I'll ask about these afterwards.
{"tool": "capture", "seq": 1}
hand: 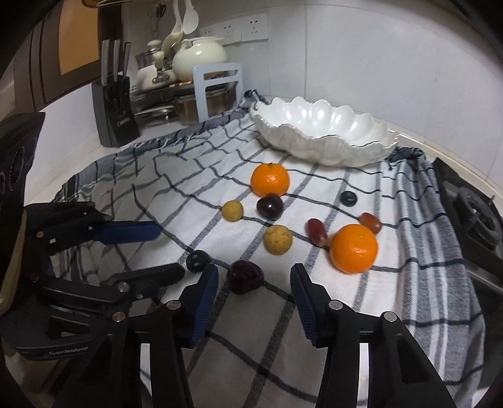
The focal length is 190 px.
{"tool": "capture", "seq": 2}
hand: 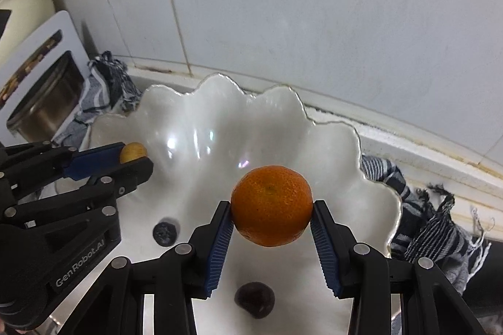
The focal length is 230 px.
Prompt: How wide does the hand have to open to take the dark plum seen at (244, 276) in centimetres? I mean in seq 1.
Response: 2.9 cm.

